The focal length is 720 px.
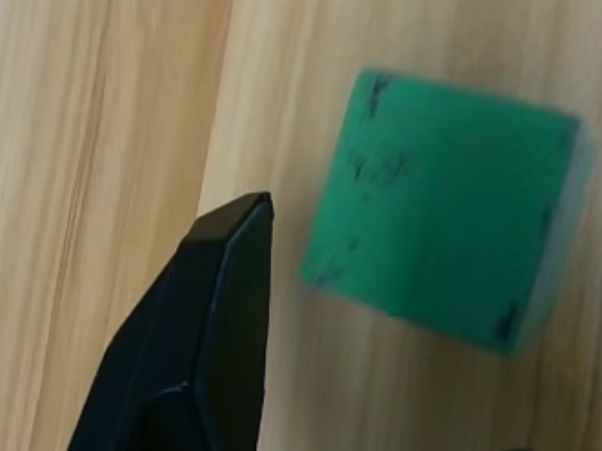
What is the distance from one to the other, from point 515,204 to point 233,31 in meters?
0.10

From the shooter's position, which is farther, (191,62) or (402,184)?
(191,62)

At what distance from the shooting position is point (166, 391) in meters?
0.08

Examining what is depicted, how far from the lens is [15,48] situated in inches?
8.43

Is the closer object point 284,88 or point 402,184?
point 402,184

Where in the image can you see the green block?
(442, 213)

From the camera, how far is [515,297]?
0.379 feet

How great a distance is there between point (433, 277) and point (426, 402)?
0.04 metres

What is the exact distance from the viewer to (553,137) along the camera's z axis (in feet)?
0.37

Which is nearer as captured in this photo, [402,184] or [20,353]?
[402,184]

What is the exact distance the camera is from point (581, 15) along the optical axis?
148 mm

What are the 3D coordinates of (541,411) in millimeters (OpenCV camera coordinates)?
(49, 38, 145)

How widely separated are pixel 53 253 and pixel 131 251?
2.5cm

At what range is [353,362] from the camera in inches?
6.45

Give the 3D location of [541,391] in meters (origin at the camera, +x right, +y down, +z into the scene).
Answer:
(0.049, 0.034, 0.146)

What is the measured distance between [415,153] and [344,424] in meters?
0.07

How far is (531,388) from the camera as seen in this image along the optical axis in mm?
146

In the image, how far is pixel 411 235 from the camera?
12.4 cm
